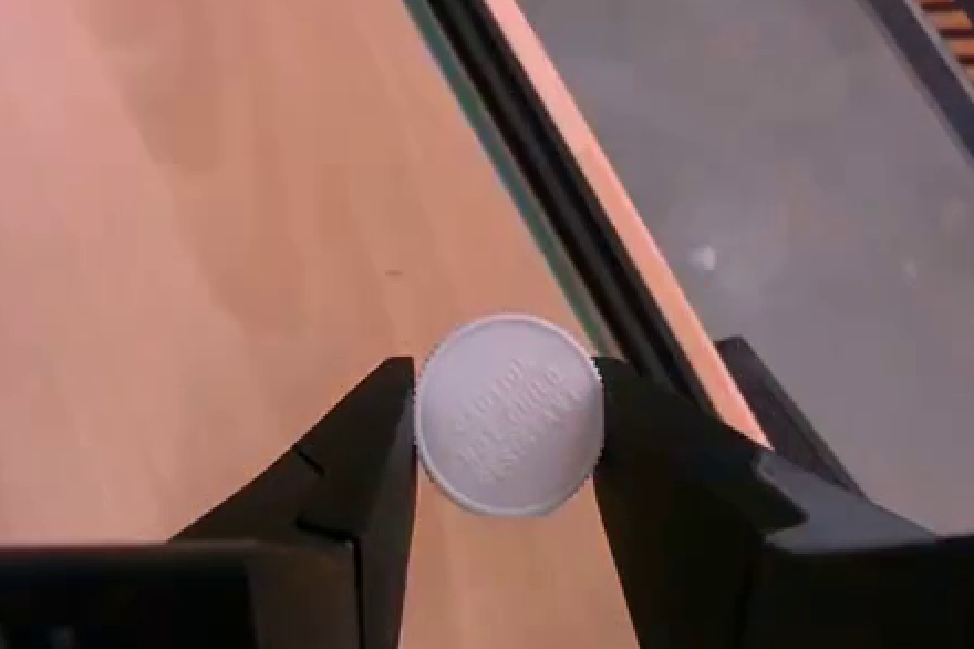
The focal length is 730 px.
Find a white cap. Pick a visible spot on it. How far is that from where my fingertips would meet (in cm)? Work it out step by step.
Where the fingertips would meet: pixel (520, 399), depth ≈ 10.9 cm
White cap: pixel (508, 402), depth ≈ 9.5 cm
Ahead = object depth − fingertip depth = 9.5 − 10.9 = -1.4 cm
Right of the fingertips ≈ -0.3 cm
Down from the fingertips ≈ -0.2 cm
Straight-line distance = √(ahead² + right² + down²) = √((-1.4)² + (-0.3)² + (-0.2)²) = 1.4 cm
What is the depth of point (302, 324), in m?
0.18
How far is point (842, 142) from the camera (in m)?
1.33
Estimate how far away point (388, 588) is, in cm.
7.8
